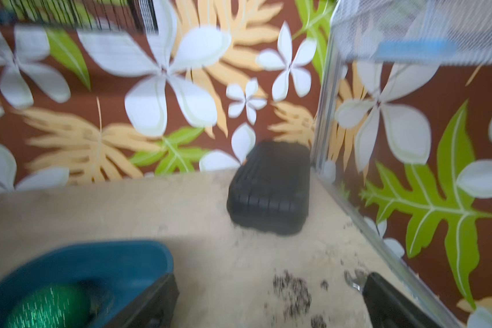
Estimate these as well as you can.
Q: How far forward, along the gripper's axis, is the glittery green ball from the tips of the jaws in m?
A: 0.042 m.
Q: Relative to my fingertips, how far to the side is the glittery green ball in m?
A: 0.210 m left.
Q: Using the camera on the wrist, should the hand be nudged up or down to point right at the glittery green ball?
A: Down.
